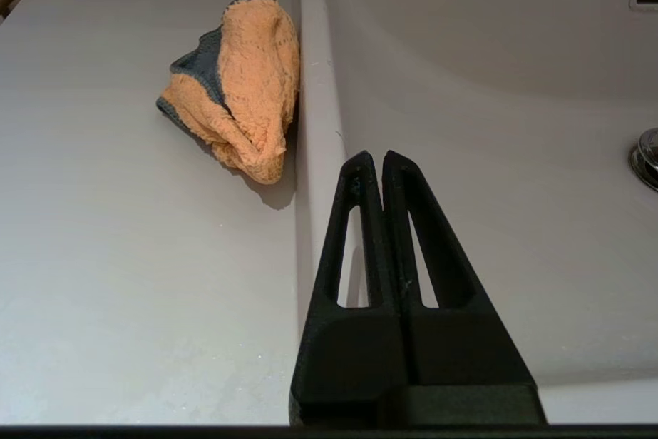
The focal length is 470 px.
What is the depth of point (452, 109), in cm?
37.8
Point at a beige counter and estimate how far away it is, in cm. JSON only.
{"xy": [58, 246], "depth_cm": 22.6}
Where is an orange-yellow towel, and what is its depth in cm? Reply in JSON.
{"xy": [241, 89], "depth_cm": 22.0}
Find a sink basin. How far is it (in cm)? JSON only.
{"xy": [522, 103], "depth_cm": 39.4}
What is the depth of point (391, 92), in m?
0.372
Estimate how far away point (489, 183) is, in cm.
32.2
